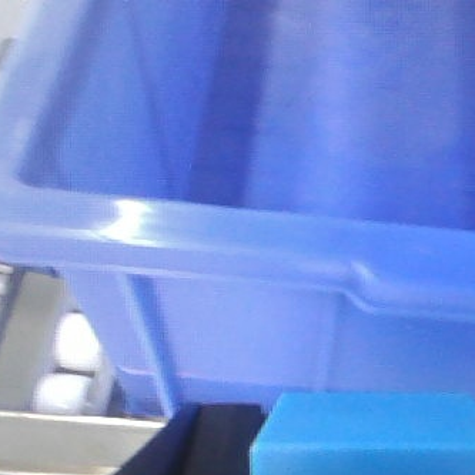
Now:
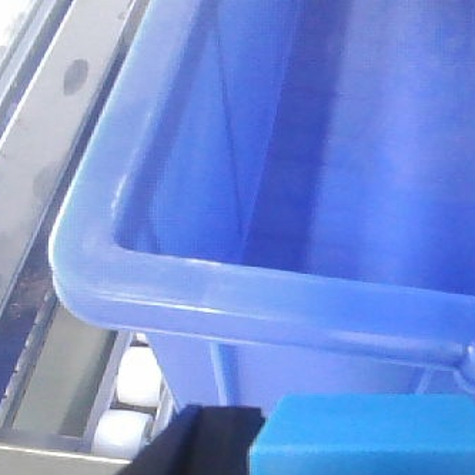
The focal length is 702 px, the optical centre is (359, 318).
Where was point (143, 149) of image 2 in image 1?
[47, 95]
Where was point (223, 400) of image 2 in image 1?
[147, 344]
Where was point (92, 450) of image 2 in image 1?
[33, 409]
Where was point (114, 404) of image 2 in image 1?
[54, 368]
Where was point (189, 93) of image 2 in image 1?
[96, 46]
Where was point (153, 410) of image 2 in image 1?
[93, 374]
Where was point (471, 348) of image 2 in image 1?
[361, 267]
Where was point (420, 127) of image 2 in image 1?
[351, 95]
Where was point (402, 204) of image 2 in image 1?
[335, 168]
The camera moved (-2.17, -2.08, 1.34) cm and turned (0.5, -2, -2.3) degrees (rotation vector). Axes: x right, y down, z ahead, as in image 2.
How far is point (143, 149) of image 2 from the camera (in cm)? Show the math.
Match in image 1: (47, 95)
Lens distortion: small
Corrected for the turn = (47, 95) rotated by (-0.5, 2, 2.3) degrees = (86, 93)
Disparity in x = 86 - 143 = -57 px
Pixels from centre = 86 - 359 = -273 px
Depth = (focal length * move right - pixels from centre * move ahead) / disparity = (702 * (-2.17) - (-273) * 1.34) / (-57) = (-1523.34 - (-365.82)) / (-57) = -1157.52 / (-57) = 20.3 cm
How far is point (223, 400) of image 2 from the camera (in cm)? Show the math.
Match in image 1: (147, 344)
Lens distortion: small
Corrected for the turn = (147, 344) rotated by (-0.5, 2, 2.3) degrees = (172, 342)
Disparity in y = 342 - 400 = -58 px
Pixels from centre = 342 - 318 = 24 px
Depth = (focal length * move down - pixels from centre * move ahead) / disparity = (702 * (-2.08) - 24 * 1.34) / (-58) = (-1460.16 - 32.16) / (-58) = -1492.32 / (-58) = 25.7 cm
